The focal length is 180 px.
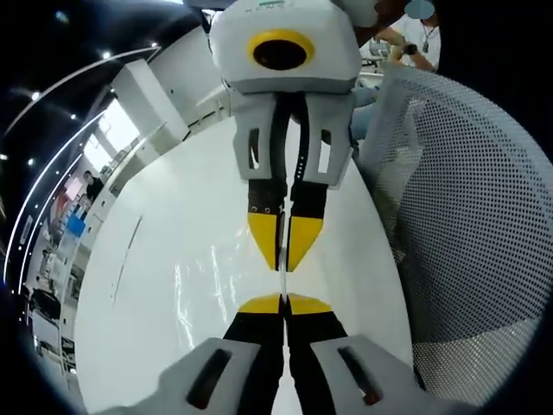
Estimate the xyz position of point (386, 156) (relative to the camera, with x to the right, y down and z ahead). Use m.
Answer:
(0.134, -0.066, 0.200)

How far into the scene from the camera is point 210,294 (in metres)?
0.212

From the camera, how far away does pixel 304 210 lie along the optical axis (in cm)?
11.8

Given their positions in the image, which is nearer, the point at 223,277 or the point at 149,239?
the point at 223,277

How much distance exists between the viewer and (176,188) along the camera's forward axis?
44.7 cm

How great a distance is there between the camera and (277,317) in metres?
0.078

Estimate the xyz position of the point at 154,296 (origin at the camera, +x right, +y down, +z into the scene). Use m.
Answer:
(-0.226, 0.156, 0.239)

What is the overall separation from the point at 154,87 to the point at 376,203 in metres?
4.507

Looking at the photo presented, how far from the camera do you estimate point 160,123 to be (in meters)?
2.888

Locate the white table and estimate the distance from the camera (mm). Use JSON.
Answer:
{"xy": [155, 284], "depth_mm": 254}

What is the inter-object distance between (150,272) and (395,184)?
1.435 ft

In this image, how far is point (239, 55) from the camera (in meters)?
0.067

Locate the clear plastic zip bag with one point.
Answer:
(282,278)

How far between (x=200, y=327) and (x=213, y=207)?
211 millimetres

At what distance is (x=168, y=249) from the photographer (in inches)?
11.75

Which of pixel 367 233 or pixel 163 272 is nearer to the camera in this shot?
pixel 367 233

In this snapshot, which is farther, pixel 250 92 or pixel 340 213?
pixel 340 213

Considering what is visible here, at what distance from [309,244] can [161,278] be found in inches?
11.47

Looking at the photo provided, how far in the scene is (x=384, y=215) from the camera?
21.9 cm
